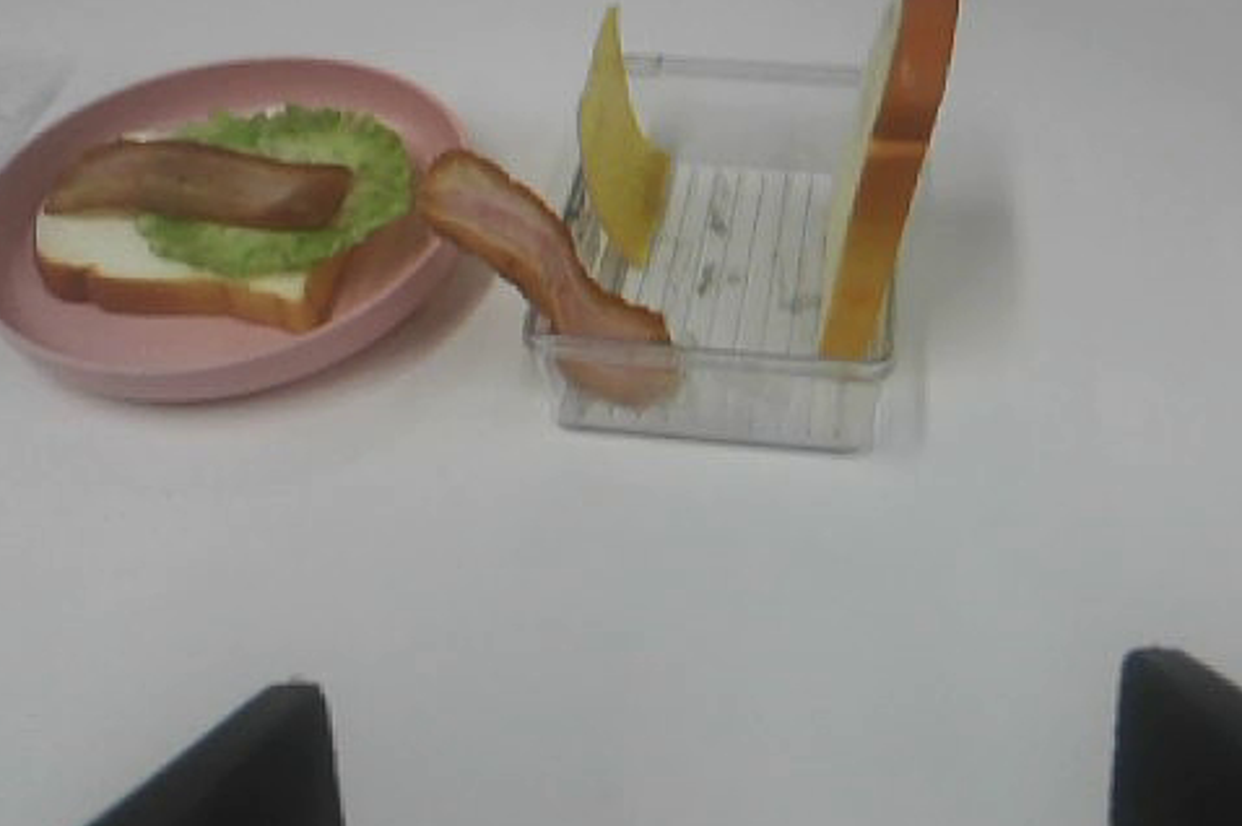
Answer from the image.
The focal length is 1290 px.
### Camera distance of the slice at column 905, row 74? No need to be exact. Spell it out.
four hundred thirty-nine millimetres

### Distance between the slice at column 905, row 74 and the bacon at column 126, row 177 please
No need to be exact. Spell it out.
three hundred twenty-nine millimetres

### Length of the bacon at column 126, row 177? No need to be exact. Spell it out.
one hundred twenty-two millimetres

